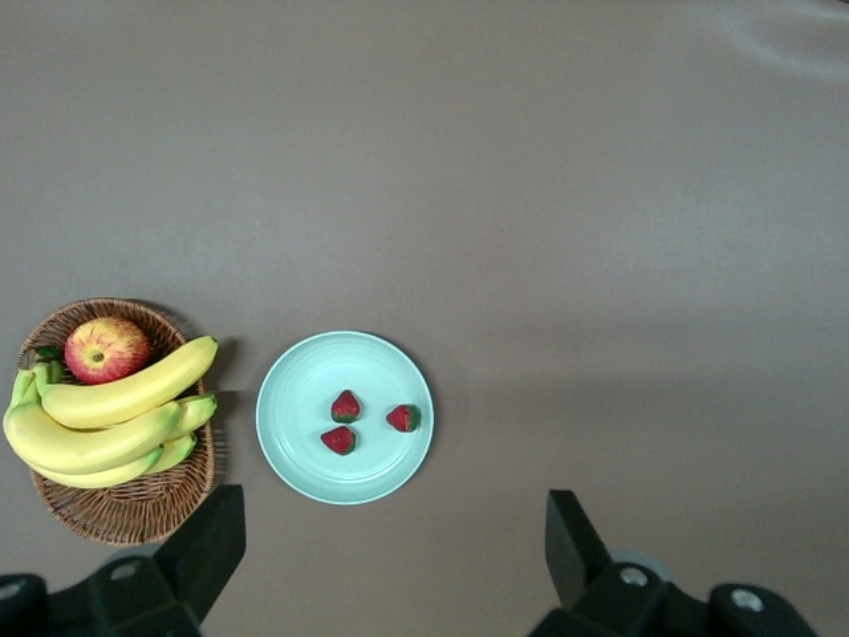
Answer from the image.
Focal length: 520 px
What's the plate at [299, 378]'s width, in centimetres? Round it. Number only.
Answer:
20
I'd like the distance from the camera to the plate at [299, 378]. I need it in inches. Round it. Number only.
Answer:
23
